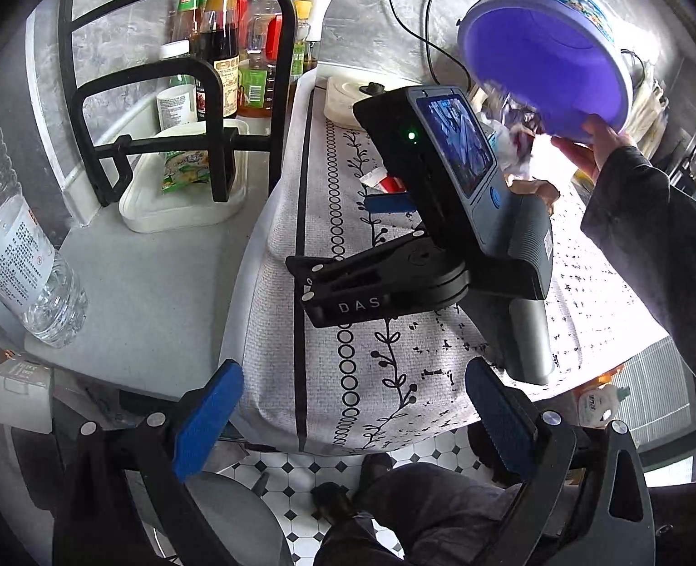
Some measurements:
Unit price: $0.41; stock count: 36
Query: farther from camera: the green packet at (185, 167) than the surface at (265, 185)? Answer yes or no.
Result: no
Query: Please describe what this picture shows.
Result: A wide-angle view of a table with a patterned cloth, where a handheld gripper device with a lit screen is in use beside a side counter holding bottles and a tray.
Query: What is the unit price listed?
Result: $0.41
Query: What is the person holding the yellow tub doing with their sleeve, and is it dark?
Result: The tub is purple, not yellow; the sleeve is dark.
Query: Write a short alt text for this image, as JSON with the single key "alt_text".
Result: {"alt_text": "Handheld gripper marked DAS above a cloth-covered table in a home setting"}
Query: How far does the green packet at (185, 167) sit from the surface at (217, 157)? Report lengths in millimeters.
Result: 87 mm
